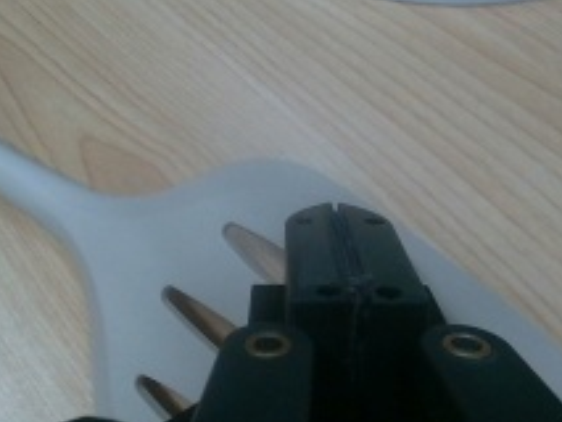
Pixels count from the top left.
<question>What is the distance between the camera and the spot at (56, 125)? Answer in a sentence.</question>
<answer>Measured from the camera, the spot at (56, 125) is 17.6 cm away.</answer>
<question>What is the distance between the camera and the spot at (180, 362)? Answer in a sentence.</question>
<answer>Measured from the camera, the spot at (180, 362) is 12.5 cm away.</answer>
<question>What is the distance between the camera and the spot at (368, 85)? Answer in a sentence.</question>
<answer>Measured from the camera, the spot at (368, 85) is 18.6 cm away.</answer>
<question>What is the distance between the camera and the spot at (267, 236)? Answer in a sentence.</question>
<answer>Measured from the camera, the spot at (267, 236) is 15.3 cm away.</answer>
